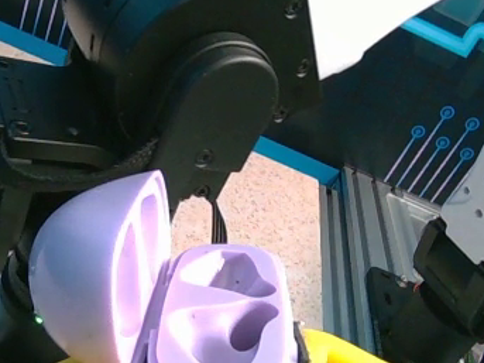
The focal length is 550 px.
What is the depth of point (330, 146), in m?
0.75
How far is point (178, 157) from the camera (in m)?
0.16
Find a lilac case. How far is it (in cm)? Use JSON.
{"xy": [206, 315], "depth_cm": 8.4}
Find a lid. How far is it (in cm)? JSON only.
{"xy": [99, 256], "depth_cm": 7.6}
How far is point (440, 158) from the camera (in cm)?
73.4
